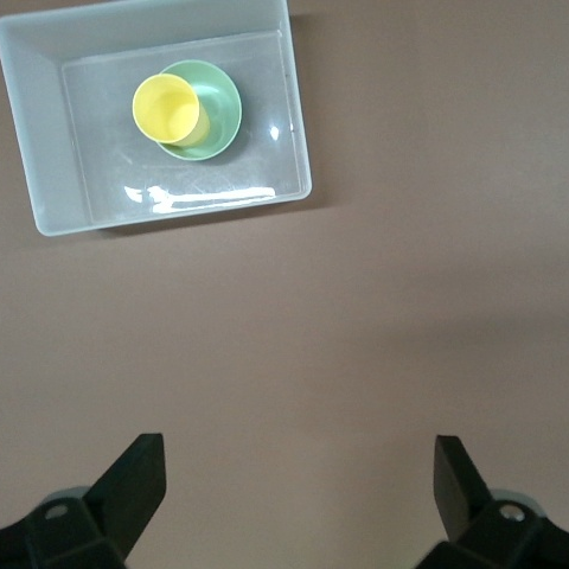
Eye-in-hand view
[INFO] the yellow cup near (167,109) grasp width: 0.076 metres.
